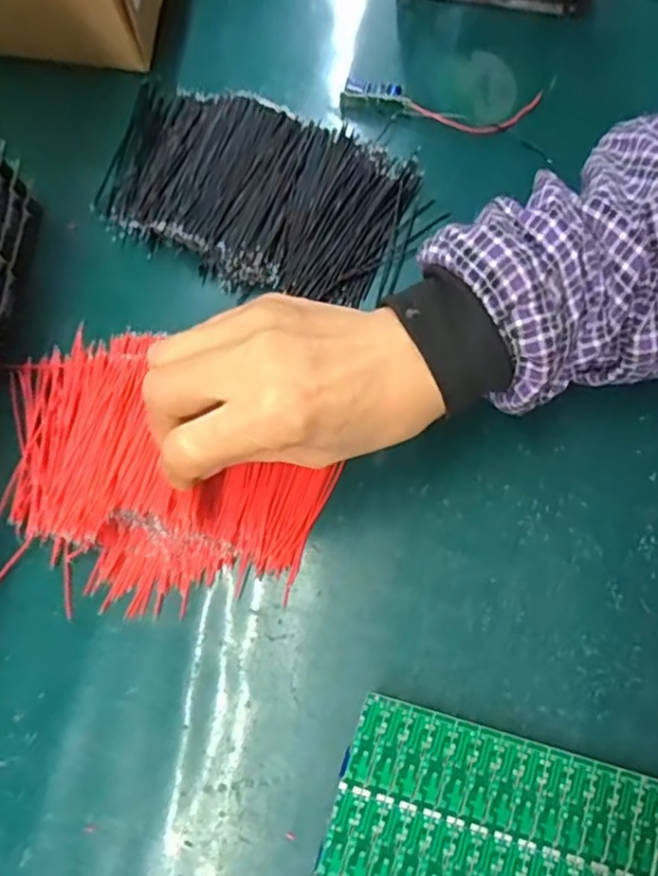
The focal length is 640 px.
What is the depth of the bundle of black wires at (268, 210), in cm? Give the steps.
Endpoints: (126, 129), (416, 250)
Real size ≈ 18.1 cm
Size in the image = √((416 - 126)² + (250 - 129)²) = 314 px
Distance from the camera = focal length · real size / size in the image = 640 · 18.1 / 314 = 36.9 cm
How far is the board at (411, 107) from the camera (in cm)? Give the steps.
Endpoints: (340, 100), (535, 110)
Real size ≈ 11.8 cm
Size in the image = √((535 - 340)² + (110 - 100)²) = 195 px
Distance from the camera = focal length · real size / size in the image = 640 · 11.8 / 195 = 38.7 cm
